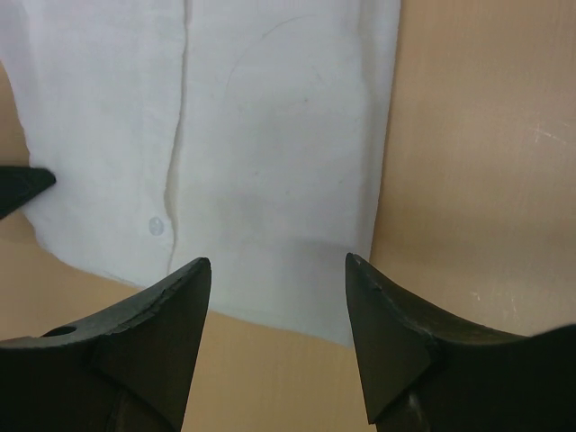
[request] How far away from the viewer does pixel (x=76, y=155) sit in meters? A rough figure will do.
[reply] 0.26 m
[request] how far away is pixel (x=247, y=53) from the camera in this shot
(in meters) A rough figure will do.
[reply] 0.19 m
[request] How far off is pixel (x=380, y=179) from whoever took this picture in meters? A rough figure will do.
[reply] 0.18 m
